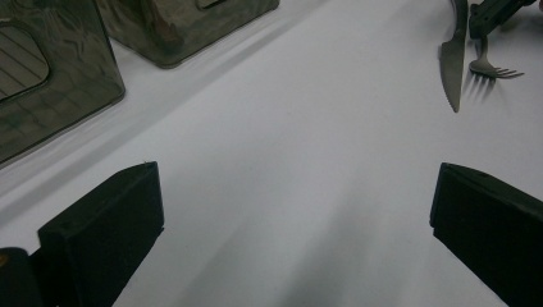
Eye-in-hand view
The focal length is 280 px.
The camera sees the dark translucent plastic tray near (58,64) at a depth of 13.6 cm.
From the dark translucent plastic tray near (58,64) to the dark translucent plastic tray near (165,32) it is 6.7 cm.
